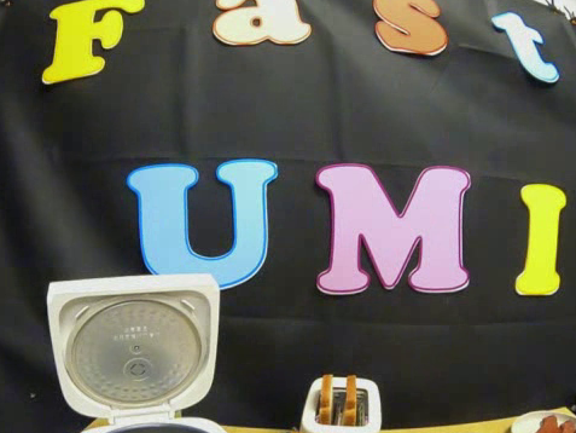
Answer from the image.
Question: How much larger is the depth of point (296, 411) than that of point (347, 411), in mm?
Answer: 274 mm

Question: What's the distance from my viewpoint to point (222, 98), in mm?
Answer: 830 mm

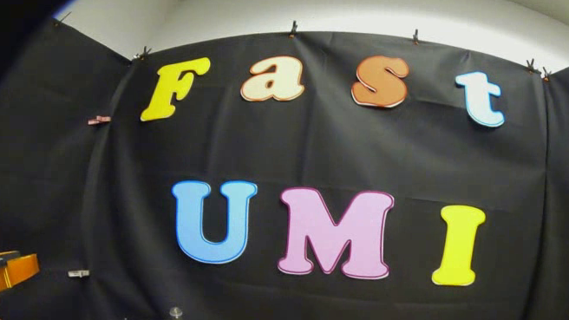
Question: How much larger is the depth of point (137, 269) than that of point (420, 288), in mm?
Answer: 194 mm

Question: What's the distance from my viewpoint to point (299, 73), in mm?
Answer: 1059 mm

